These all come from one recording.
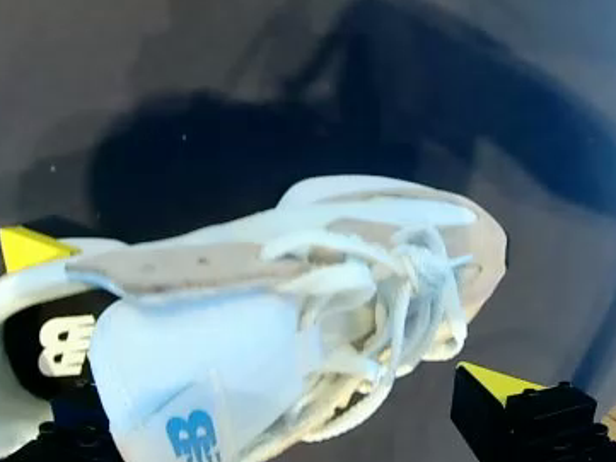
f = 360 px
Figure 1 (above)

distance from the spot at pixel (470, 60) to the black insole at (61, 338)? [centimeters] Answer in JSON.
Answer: {"result_cm": 29.5}
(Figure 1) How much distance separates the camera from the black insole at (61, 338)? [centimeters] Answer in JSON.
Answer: {"result_cm": 13.7}
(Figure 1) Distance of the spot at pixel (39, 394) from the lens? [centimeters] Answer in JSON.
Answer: {"result_cm": 12.9}
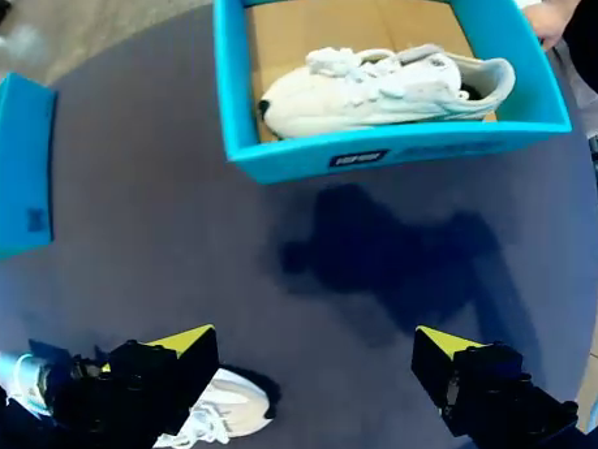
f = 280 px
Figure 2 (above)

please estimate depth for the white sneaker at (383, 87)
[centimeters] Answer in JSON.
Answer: {"result_cm": 22.3}
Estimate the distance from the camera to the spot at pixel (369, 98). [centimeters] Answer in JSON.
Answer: {"result_cm": 23.7}
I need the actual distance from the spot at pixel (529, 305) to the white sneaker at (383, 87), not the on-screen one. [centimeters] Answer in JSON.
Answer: {"result_cm": 41.1}
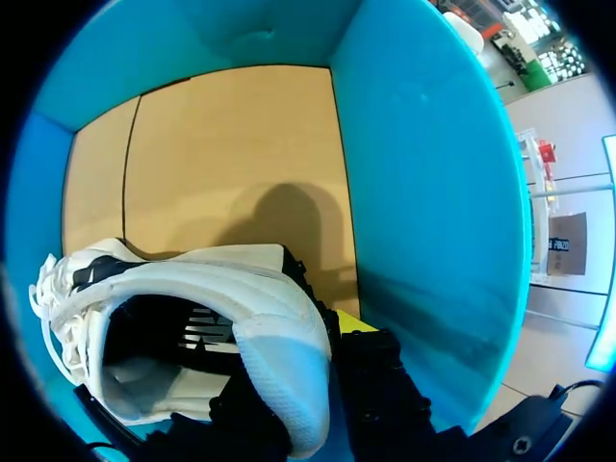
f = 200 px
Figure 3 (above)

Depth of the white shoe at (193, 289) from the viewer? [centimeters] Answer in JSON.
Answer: {"result_cm": 6.7}
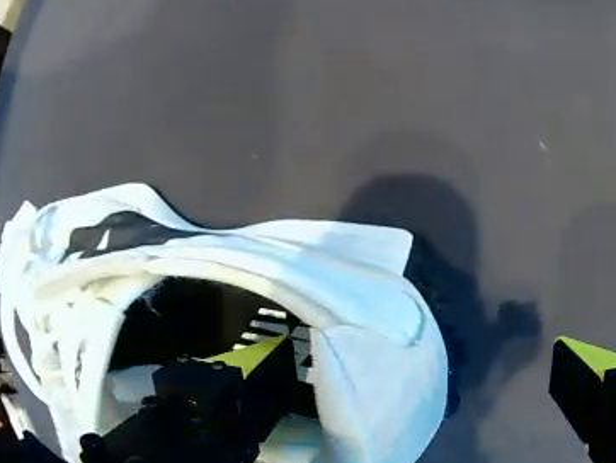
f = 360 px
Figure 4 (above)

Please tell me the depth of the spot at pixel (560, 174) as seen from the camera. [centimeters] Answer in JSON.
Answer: {"result_cm": 14.3}
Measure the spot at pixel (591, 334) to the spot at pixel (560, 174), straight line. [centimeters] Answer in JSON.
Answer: {"result_cm": 9.1}
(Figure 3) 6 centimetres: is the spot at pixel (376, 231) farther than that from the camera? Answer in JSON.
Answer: {"result": true}
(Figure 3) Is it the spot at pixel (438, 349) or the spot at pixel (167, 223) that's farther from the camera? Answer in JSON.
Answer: {"result": "spot at pixel (167, 223)"}
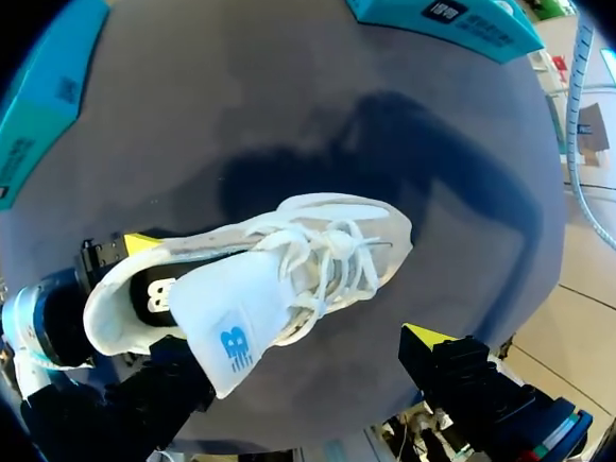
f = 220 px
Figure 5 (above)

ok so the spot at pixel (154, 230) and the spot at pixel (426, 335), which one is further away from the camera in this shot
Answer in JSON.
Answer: {"result": "spot at pixel (154, 230)"}
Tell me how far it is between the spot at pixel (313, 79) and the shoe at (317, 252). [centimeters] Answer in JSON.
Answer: {"result_cm": 19.0}
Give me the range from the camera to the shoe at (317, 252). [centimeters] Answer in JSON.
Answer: {"result_cm": 13.3}
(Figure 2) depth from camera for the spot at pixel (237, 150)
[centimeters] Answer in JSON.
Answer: {"result_cm": 19.2}
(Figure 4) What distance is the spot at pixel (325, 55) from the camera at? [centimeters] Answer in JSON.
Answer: {"result_cm": 17.3}
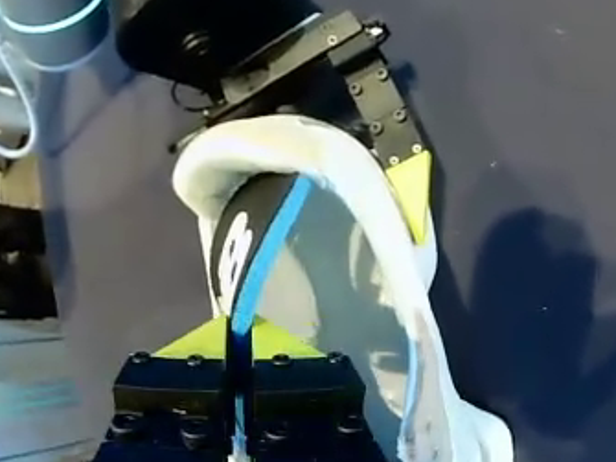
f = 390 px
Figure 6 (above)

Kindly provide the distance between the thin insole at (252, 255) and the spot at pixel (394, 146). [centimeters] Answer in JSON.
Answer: {"result_cm": 8.5}
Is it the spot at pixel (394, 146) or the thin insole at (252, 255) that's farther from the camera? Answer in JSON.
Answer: {"result": "spot at pixel (394, 146)"}
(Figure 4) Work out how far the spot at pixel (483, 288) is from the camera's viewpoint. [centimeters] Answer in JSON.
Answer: {"result_cm": 15.8}
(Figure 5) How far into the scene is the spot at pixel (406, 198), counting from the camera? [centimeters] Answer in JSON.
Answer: {"result_cm": 23.5}
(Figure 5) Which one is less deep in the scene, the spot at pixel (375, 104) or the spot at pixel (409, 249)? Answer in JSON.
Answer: {"result": "spot at pixel (409, 249)"}
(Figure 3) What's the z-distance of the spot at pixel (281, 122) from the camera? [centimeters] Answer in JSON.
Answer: {"result_cm": 15.2}
